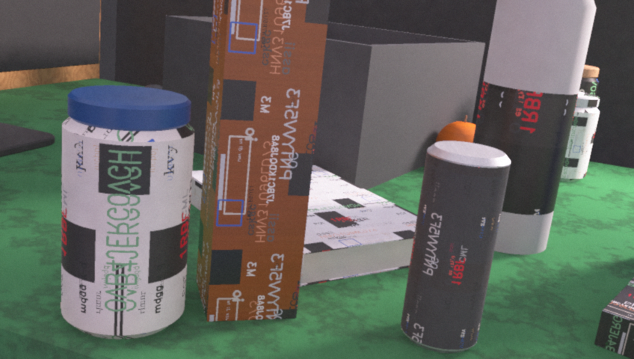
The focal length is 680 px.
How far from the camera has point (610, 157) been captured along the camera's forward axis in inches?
46.73

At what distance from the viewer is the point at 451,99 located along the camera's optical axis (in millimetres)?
993

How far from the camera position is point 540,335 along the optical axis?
19.26 inches

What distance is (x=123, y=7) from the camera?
1.452 metres

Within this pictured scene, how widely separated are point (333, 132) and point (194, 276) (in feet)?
1.008

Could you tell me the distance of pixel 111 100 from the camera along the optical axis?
15.39 inches

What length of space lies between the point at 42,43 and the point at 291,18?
0.618m

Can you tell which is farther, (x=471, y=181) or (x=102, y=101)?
(x=471, y=181)

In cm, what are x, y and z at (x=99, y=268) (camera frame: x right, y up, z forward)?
(-13.0, -5.3, 40.4)

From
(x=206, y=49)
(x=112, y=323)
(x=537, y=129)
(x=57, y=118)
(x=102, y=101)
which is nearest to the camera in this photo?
(x=102, y=101)

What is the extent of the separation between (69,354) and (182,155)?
138 mm

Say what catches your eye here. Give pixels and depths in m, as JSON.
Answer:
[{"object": "jar", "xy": [125, 209], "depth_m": 0.395}, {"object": "can", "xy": [454, 244], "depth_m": 0.425}]

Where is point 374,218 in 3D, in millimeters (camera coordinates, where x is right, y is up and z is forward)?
(53, -35, 620)

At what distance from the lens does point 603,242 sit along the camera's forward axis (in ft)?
2.330

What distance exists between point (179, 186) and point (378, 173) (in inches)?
17.46

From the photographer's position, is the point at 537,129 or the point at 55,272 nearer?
the point at 55,272

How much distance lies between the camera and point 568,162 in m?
0.944

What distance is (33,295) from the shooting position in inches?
18.35
